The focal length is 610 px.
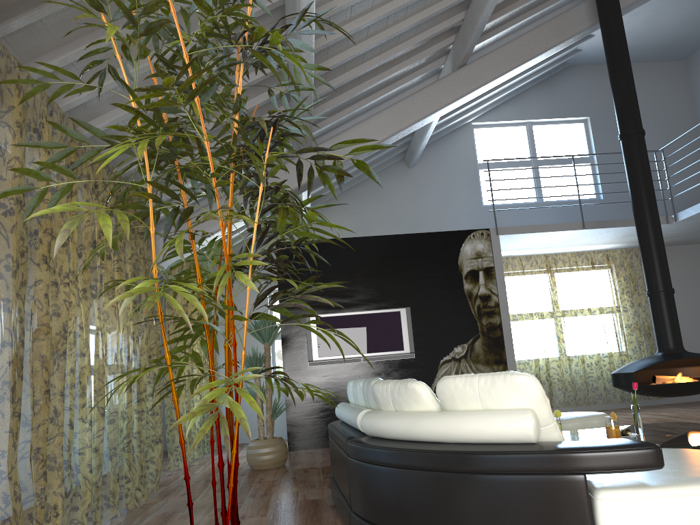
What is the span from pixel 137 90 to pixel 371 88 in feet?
16.8

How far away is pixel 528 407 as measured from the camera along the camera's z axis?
7.54ft

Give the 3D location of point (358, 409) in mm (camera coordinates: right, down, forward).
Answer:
(47, 809, 3346)

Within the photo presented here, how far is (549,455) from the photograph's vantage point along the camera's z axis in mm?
2093

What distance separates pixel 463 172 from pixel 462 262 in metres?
2.54

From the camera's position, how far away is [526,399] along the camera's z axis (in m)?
2.29

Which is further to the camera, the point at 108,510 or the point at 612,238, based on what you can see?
the point at 612,238

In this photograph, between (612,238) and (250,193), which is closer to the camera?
(250,193)

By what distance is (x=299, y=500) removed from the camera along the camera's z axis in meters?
4.23

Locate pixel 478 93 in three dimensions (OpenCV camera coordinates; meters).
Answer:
(1.47, -1.92, 6.91)

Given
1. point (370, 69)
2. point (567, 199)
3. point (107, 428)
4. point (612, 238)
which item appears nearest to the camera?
point (370, 69)

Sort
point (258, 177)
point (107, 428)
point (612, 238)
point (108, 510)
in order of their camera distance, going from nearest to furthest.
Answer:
point (258, 177), point (108, 510), point (107, 428), point (612, 238)

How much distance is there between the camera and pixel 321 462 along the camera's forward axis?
611 centimetres

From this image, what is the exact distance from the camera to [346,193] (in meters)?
9.77

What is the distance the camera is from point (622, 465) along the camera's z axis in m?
2.02

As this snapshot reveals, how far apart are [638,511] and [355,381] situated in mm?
2177

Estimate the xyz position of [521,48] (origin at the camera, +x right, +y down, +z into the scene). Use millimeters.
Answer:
(1924, -2400, 6811)

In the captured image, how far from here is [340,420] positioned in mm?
4346

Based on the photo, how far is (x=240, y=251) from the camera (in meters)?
2.15

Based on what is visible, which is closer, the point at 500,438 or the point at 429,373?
the point at 500,438

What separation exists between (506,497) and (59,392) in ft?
31.5

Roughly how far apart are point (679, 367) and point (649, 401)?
373 cm

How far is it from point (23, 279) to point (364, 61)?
5.84 m
